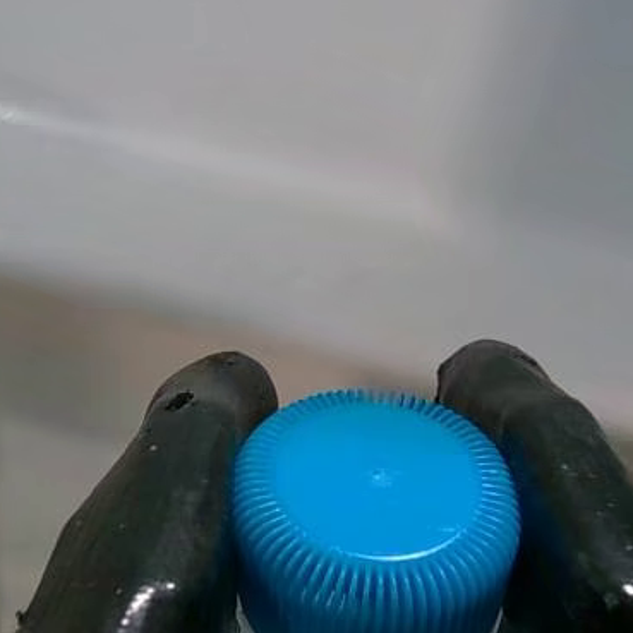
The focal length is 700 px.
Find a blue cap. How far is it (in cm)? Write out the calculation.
Position in the image: (374, 503)
Endpoints: (236, 531), (512, 560)
Size in pixels = sqrt((512 - 236)^2 + (560 - 531)^2) = 278 px
True size: about 2.7 cm
Depth = focal length * true size / size in pixels = 700 * 2.7 / 278 = 6.8 cm
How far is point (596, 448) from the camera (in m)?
0.068
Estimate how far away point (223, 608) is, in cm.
6.4
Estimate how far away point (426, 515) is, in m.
0.067
